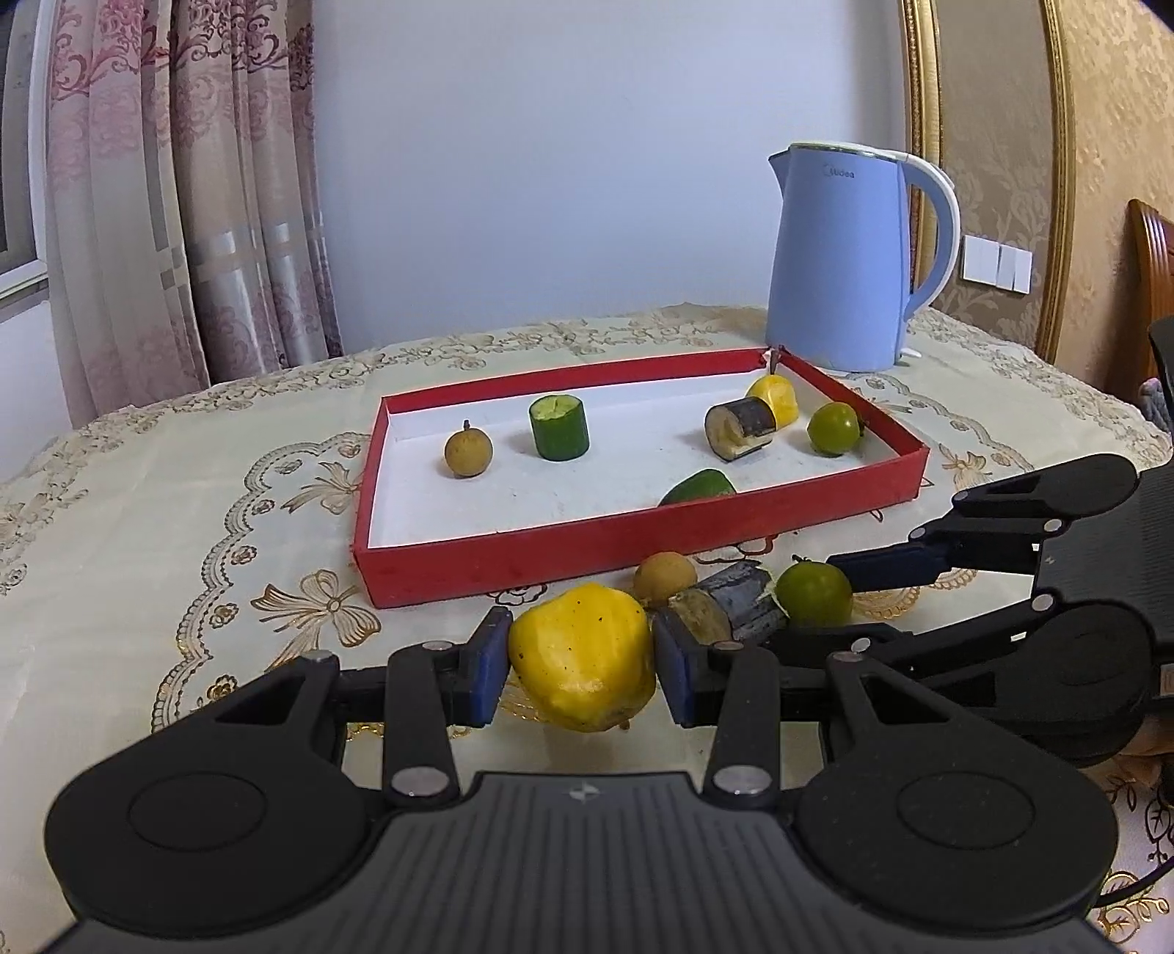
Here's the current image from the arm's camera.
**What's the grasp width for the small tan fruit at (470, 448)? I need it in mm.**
31 mm

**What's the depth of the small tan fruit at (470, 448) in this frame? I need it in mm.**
326 mm

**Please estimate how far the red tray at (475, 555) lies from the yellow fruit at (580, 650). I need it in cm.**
11.1 cm

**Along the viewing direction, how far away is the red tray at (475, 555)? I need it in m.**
0.234 m

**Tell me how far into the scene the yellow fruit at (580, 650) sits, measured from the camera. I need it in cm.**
13.4 cm

